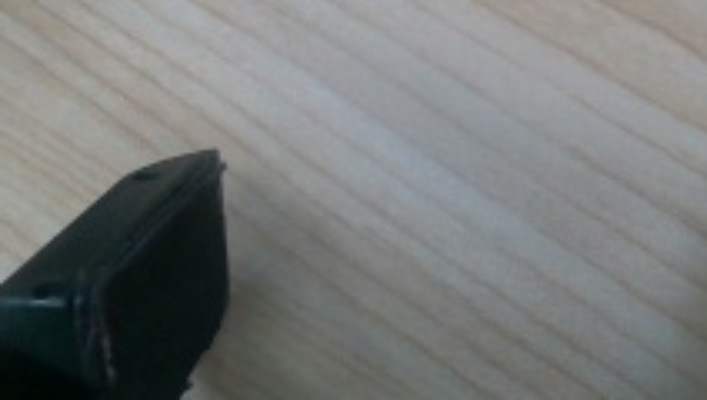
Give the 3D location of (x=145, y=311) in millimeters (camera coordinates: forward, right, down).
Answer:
(78, -21, 11)

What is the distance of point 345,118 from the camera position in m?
0.143

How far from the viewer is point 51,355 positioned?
69 mm

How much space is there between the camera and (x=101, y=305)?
69mm

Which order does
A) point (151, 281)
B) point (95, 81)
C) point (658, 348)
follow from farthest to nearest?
point (95, 81), point (658, 348), point (151, 281)

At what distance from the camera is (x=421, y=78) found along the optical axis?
0.144 metres

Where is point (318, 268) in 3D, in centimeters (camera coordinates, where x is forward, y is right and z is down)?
(13.2, -0.6, 1.2)

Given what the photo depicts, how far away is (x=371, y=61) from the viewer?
0.485 feet

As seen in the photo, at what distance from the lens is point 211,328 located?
0.096m

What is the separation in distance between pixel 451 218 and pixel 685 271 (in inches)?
1.66

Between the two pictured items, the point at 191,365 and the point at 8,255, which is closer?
the point at 191,365

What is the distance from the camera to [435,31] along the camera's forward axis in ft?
0.486

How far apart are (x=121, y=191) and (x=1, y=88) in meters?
0.086

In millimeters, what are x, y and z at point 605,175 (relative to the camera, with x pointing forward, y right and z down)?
(131, 47, -5)

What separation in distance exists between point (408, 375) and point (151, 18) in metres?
0.094

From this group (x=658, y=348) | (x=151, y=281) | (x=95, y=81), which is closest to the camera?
(x=151, y=281)

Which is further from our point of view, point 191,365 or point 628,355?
point 628,355

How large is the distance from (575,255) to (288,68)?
68 millimetres

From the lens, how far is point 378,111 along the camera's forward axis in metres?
0.143

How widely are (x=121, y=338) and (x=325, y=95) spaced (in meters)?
0.082

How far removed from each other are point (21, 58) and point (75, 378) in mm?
111

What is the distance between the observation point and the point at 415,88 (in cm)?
14.4

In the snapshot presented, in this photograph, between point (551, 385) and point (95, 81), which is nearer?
point (551, 385)
